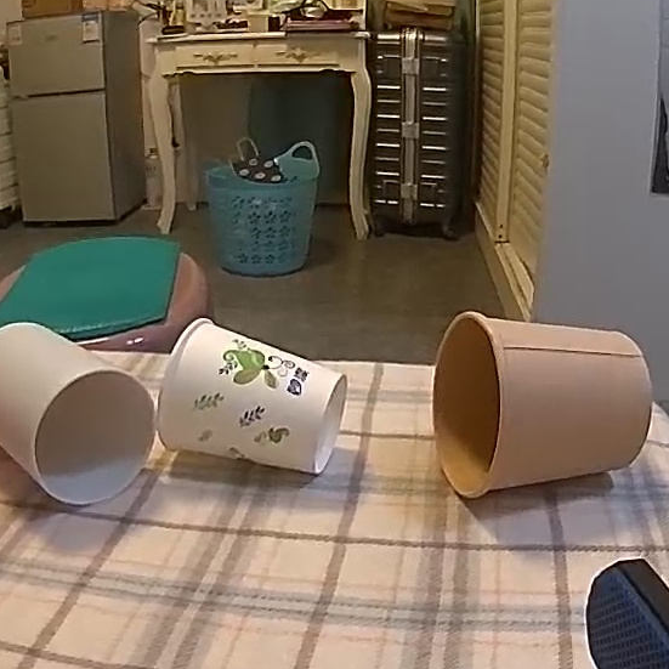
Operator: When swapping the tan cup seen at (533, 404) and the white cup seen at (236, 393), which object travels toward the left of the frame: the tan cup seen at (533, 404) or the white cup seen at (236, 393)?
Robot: the tan cup
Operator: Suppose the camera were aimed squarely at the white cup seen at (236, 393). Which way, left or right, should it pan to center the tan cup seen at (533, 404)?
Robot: right
